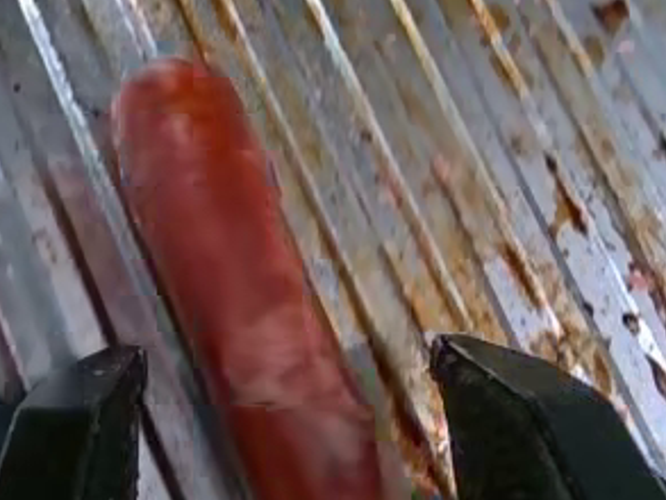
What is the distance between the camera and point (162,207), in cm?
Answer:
10.6
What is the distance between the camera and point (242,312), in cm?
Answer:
10.3
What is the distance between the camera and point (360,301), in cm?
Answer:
12.6
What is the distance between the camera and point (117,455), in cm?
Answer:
8.5
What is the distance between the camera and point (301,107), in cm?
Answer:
13.2
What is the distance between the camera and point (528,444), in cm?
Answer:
7.5
